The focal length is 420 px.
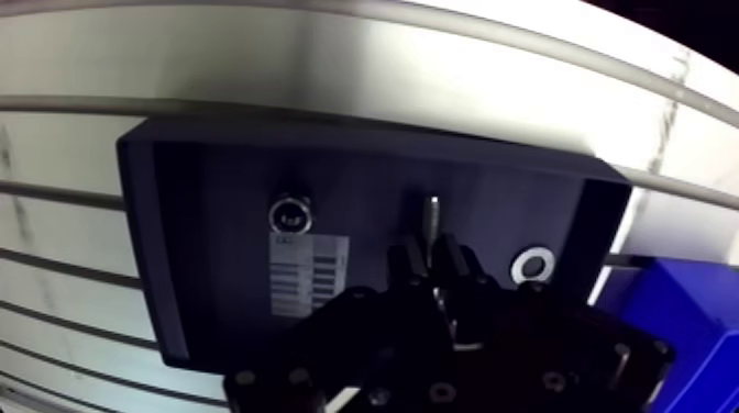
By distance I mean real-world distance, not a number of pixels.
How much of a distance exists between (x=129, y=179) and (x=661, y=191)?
0.260m

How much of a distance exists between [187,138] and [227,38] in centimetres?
4.5

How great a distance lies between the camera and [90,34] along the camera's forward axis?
0.148 metres

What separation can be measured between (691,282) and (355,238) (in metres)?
0.193

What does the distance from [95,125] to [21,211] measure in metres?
0.084

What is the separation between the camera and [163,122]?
0.152 meters

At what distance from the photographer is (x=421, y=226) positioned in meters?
0.178

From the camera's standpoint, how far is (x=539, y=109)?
166mm

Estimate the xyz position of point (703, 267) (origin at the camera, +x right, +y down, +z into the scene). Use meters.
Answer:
(0.226, 0.037, 0.201)

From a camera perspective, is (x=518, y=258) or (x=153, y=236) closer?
(x=153, y=236)

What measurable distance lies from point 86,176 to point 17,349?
20.5 cm

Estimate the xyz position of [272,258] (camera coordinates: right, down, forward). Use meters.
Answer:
(-0.038, 0.022, 0.194)

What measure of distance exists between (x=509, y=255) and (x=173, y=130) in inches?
6.27

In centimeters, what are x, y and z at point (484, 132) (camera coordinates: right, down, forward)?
(5.5, -3.3, 17.1)

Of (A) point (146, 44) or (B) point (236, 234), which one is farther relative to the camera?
(B) point (236, 234)

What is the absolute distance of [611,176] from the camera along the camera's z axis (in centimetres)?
15.1

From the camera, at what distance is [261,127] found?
151 mm

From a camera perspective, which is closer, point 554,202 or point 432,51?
point 432,51

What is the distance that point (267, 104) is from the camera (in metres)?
0.165

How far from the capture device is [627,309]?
0.714 ft

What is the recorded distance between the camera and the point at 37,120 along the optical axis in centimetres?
16.5
